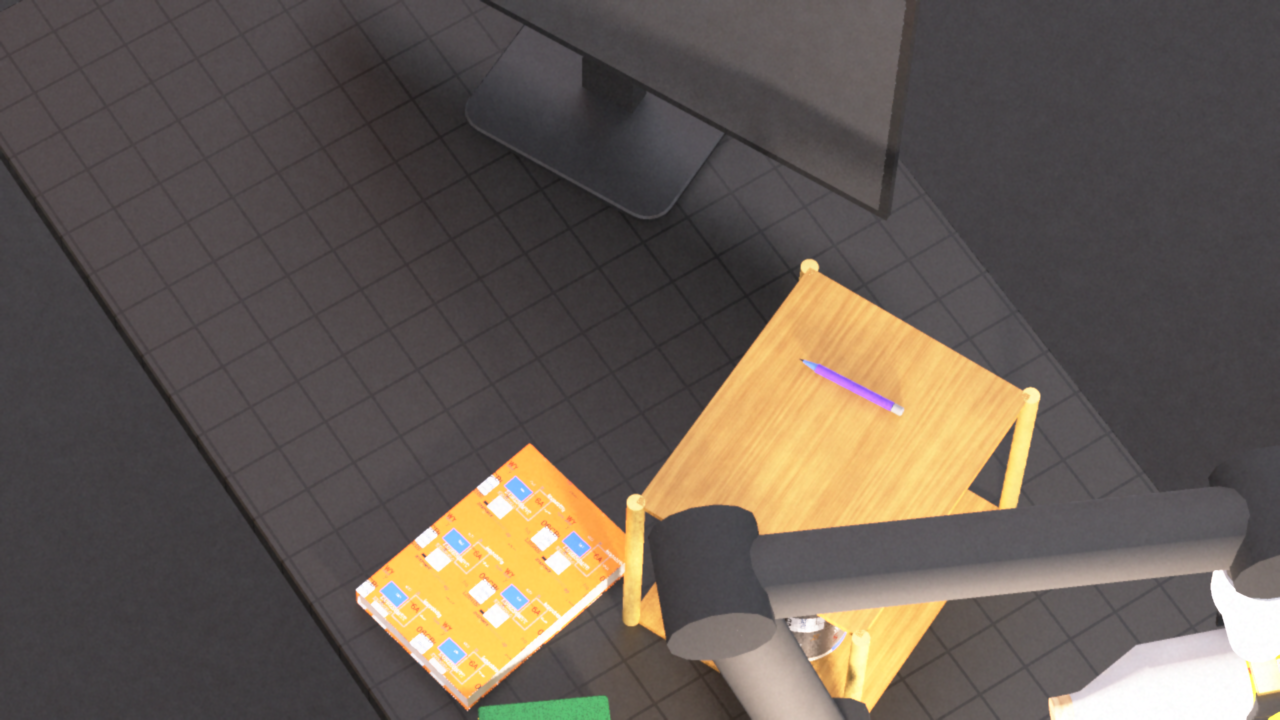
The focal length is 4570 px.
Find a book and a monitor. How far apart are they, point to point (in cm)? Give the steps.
Book: at (496, 576), depth ~ 400.0 cm
Monitor: at (698, 84), depth ~ 410.1 cm
Offset in the image plane ~ 47.1 cm
Depth offset = 410.1 - 400.0 = 10.1 cm
Distance = sqrt(offset in the image plane**2 + depth offset**2) = sqrt(47.1**2 + 10.1**2) = 48.2 cm
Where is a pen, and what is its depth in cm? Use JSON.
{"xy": [855, 387], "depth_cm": 385.2}
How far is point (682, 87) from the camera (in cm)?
412.3
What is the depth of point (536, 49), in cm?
427.0
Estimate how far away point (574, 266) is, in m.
4.175
